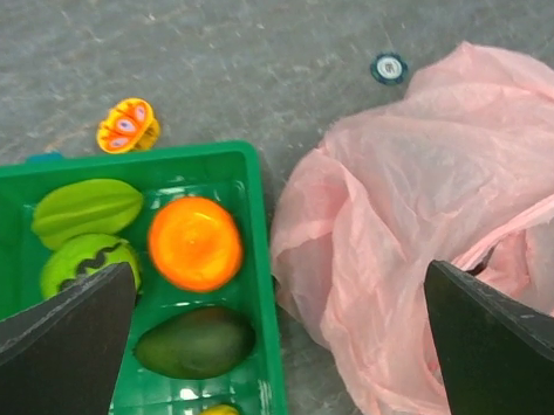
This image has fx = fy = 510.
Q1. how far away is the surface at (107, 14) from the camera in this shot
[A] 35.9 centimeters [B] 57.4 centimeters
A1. [B] 57.4 centimeters

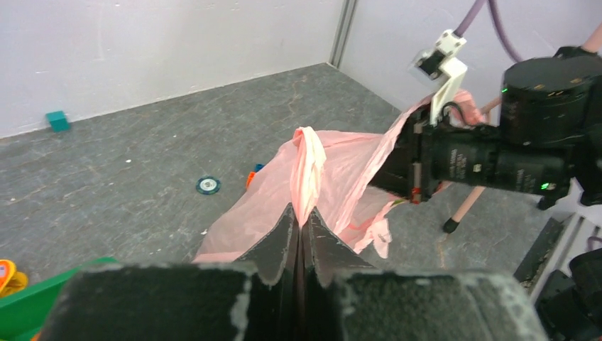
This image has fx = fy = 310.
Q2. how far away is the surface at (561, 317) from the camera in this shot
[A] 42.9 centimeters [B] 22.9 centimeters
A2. [A] 42.9 centimeters

